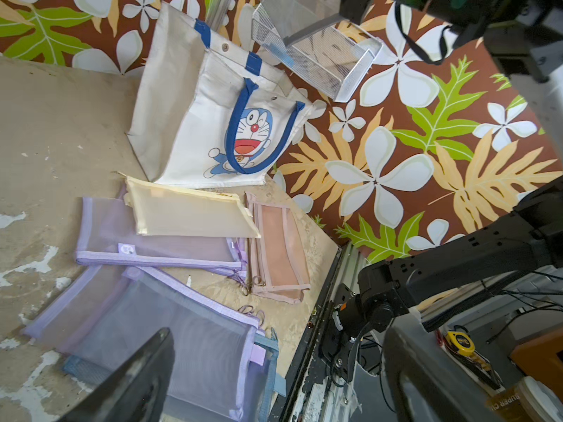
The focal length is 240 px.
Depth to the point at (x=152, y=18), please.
0.583 m
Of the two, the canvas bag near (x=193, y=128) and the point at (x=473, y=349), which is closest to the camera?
the canvas bag near (x=193, y=128)
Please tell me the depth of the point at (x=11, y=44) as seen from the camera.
0.425 m
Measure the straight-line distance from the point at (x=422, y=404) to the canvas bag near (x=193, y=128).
0.406 m
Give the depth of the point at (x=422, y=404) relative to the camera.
0.079 m
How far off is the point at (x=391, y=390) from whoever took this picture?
0.090 m
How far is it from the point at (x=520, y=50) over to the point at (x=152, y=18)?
0.726 m
